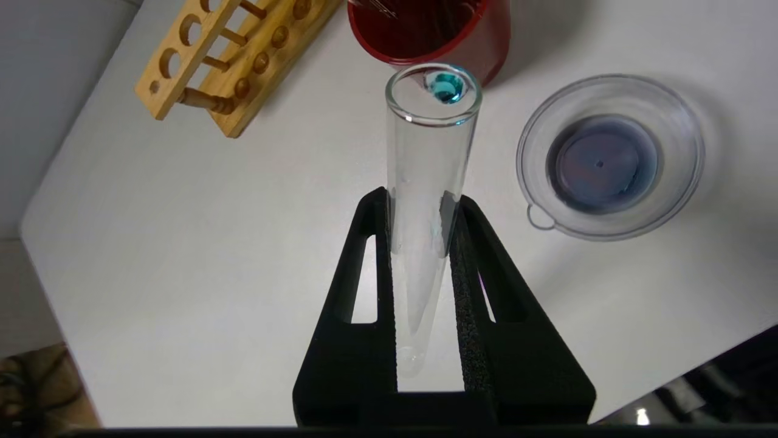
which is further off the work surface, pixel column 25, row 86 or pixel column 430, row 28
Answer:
Of pixel column 25, row 86 and pixel column 430, row 28, pixel column 25, row 86 is higher.
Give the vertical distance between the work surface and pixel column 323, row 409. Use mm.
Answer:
Measured up from the work surface, pixel column 323, row 409 is at 224 mm.
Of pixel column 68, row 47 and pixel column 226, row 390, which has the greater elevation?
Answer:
Of pixel column 68, row 47 and pixel column 226, row 390, pixel column 68, row 47 is higher.
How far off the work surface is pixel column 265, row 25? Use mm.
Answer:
Relative to the work surface, the height of pixel column 265, row 25 is 15 mm.
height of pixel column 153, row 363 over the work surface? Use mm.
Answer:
Pixel column 153, row 363 is 0 mm above the work surface.
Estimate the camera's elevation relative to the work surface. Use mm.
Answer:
The camera is 279 mm above the work surface.
